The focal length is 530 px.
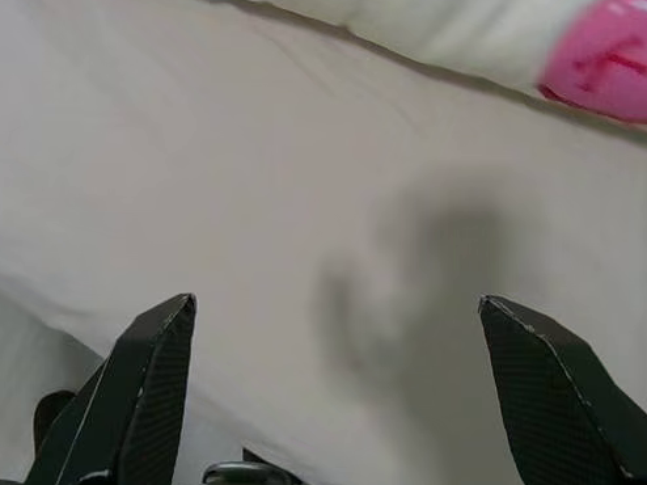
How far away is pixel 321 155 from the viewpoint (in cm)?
29.2

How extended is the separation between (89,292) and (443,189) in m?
0.201

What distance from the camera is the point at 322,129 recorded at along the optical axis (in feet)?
0.965

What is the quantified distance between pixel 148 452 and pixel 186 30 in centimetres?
27.5

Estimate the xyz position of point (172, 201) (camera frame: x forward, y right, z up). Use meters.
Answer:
(0.286, -0.083, 0.023)

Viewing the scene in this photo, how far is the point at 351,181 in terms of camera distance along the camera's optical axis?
291mm

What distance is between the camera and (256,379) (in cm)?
28.2

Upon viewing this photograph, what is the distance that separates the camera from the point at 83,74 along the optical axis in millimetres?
293

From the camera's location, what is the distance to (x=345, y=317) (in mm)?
283

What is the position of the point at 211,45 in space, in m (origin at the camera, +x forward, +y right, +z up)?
(0.298, -0.064, 0.112)

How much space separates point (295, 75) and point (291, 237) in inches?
3.62

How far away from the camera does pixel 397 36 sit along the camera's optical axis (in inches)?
10.41

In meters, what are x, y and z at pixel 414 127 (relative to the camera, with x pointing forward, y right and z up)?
(0.294, 0.050, 0.063)

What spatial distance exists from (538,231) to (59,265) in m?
0.260

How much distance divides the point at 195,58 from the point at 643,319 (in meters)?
0.279

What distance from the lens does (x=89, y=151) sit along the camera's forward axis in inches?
11.33

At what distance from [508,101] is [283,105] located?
0.123 meters

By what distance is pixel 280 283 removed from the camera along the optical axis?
284mm
